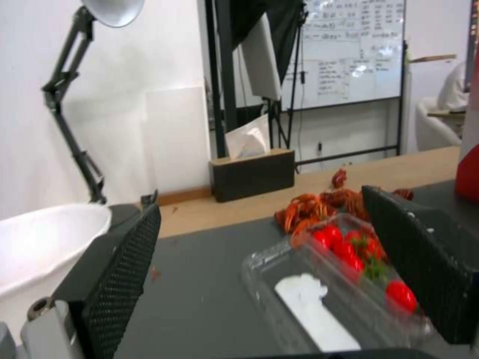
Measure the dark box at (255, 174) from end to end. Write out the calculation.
True span ≈ 22.4 cm
Edges: (212, 182), (294, 167)
Apparent span = √((294 − 212)² + (182 − 167)²) = 83 px
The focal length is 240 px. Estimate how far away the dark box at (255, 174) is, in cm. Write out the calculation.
Depth = focal length × true span / apparent span = 240 × 22.4 / 83 = 64.8 cm
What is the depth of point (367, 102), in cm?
274.0
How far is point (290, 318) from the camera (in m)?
0.277
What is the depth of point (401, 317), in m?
0.232
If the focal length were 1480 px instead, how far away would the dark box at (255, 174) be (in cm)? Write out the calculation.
Depth = focal length × true span / apparent span = 1480 × 22.4 / 83 = 399.4 cm
